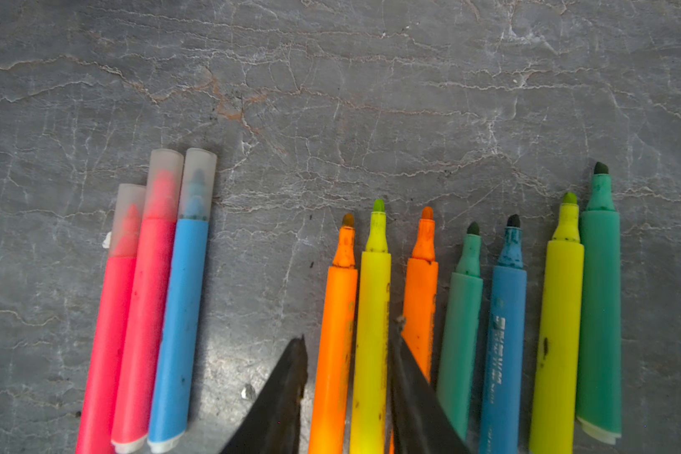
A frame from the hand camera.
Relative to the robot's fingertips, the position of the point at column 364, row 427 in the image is lower.
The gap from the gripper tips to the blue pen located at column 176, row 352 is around 89mm.
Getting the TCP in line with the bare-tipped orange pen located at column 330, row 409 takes 5mm to the left and 52mm down.
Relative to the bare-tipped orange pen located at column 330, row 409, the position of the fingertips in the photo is higher.
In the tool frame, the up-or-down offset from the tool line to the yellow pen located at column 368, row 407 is 51mm down.
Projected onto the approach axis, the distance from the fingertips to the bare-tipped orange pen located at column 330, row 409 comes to 12mm.
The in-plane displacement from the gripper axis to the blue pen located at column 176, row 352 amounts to 77mm to the left and 35mm down.
